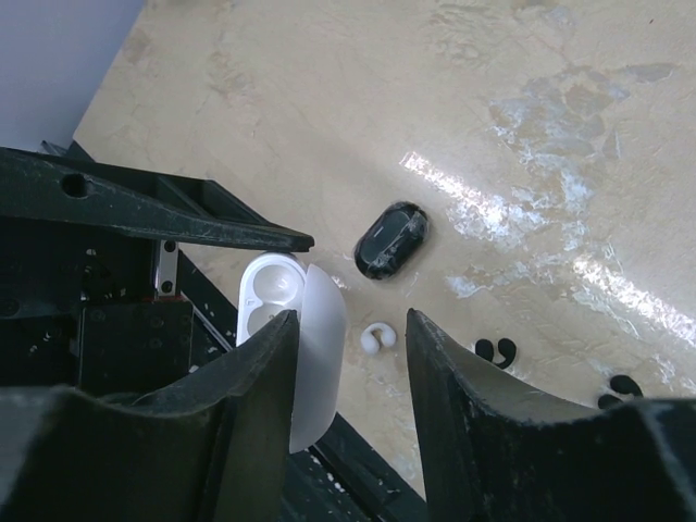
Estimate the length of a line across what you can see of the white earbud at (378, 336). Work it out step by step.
Actual size: about 2.7 cm
Edges: (361, 344), (392, 330)
Size in the image = sqrt((392 - 361)^2 + (344 - 330)^2) = 34 px
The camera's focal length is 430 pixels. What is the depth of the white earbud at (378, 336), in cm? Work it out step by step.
Distance from the camera = focal length * actual size / size in the image = 430 * 2.7 / 34 = 34.1 cm
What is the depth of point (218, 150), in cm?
44.7
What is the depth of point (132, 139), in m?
0.514
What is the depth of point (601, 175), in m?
0.285
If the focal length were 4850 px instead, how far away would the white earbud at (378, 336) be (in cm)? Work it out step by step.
Distance from the camera = focal length * actual size / size in the image = 4850 * 2.7 / 34 = 385.1 cm
